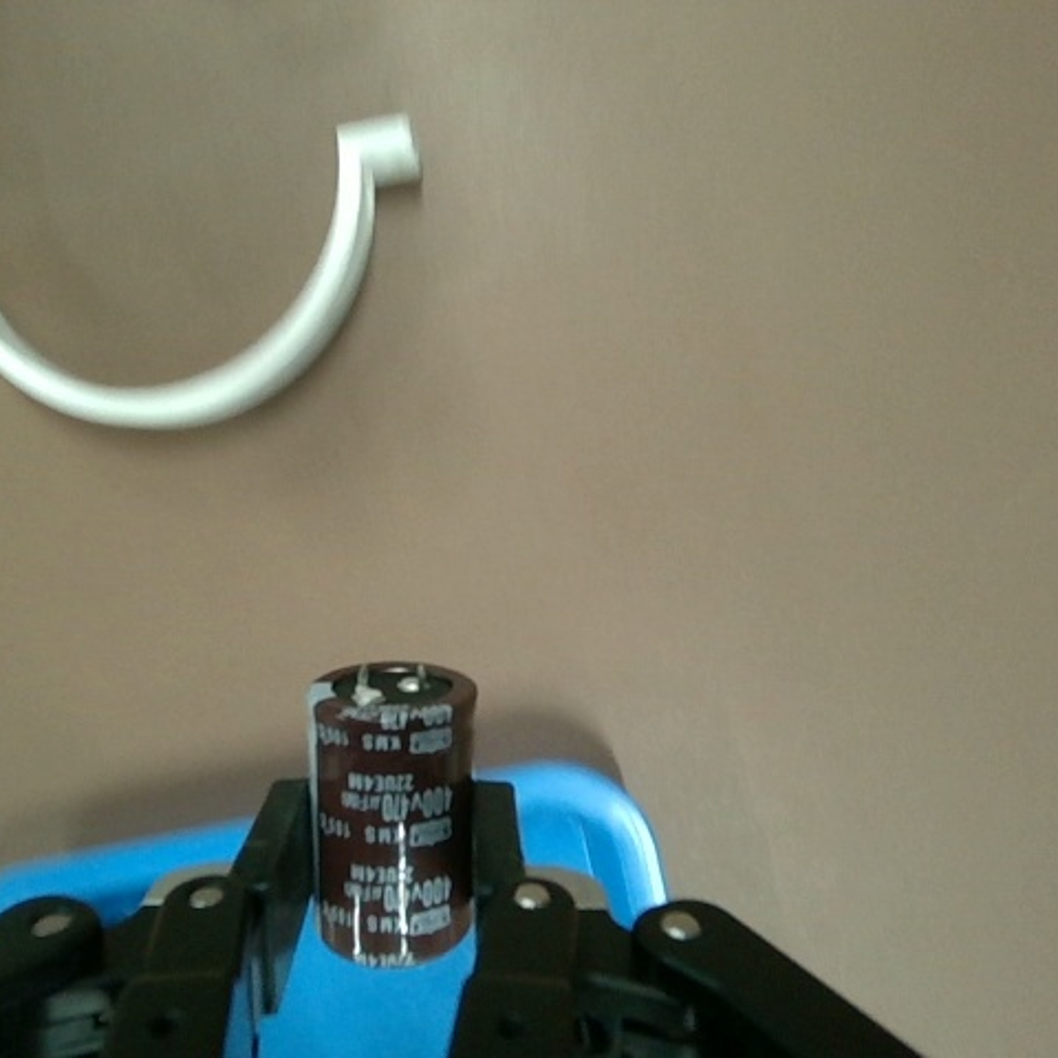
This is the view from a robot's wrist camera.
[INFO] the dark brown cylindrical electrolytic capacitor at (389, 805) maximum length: 0.049 meters
